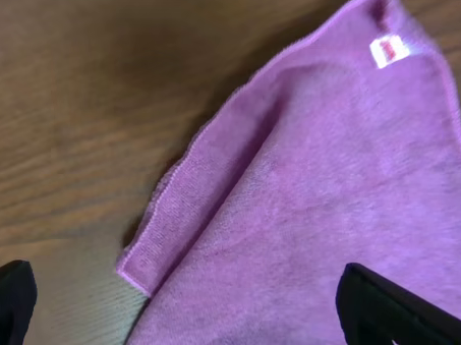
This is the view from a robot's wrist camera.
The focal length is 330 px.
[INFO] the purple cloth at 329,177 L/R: right
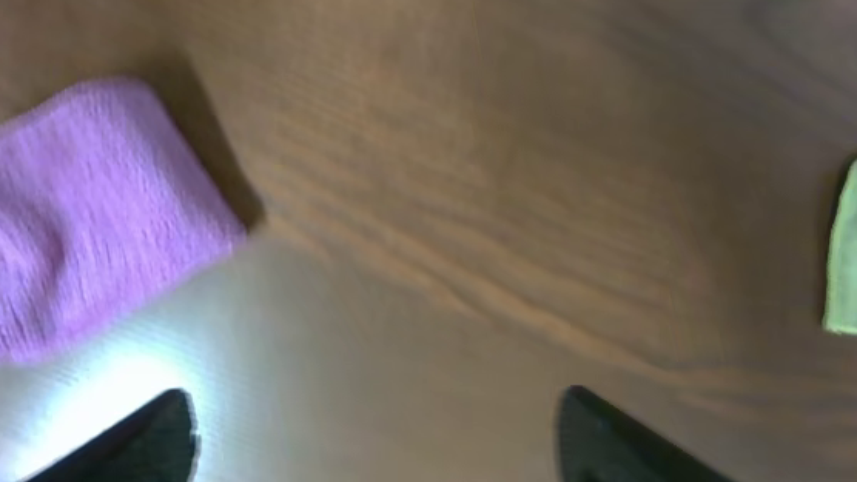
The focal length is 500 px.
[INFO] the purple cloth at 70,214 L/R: left
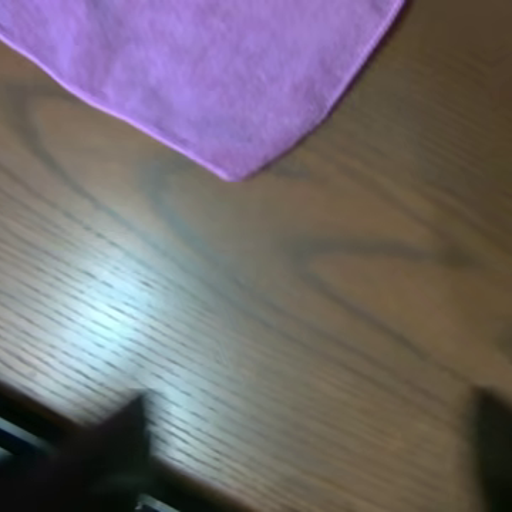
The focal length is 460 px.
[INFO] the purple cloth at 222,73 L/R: left
